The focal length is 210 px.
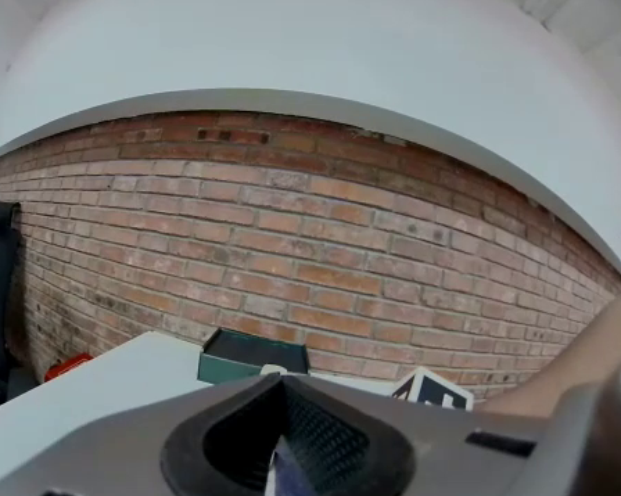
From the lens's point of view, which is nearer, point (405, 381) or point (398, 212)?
point (405, 381)

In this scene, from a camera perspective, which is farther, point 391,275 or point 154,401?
point 391,275

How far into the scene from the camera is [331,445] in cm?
6.0

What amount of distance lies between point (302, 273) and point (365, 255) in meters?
0.175

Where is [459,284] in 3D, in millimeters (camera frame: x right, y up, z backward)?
(457, -101, -577)

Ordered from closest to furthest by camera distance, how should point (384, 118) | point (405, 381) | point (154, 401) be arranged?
point (405, 381) < point (154, 401) < point (384, 118)

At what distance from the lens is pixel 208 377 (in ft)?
1.218

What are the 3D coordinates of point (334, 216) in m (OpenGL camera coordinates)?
(0.065, 0.084, -0.565)

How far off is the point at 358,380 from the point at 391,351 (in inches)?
5.05

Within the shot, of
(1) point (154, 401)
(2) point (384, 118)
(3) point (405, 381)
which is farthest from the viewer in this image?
(2) point (384, 118)

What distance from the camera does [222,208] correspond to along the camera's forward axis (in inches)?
21.73

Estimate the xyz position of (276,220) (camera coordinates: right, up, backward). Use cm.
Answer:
(-9.0, 7.4, -55.7)

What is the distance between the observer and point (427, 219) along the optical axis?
1.900ft

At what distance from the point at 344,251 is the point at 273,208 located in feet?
0.729

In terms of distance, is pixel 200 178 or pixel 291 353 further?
pixel 200 178

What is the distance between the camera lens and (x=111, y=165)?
54.2 centimetres

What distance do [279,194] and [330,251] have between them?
20.7 cm

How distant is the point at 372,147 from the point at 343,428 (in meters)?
0.651

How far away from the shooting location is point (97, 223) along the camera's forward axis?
1.734 ft

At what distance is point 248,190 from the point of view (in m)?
0.558

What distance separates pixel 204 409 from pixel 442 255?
67.5 centimetres

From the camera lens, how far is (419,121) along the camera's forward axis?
44.8 centimetres

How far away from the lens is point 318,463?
0.064 meters
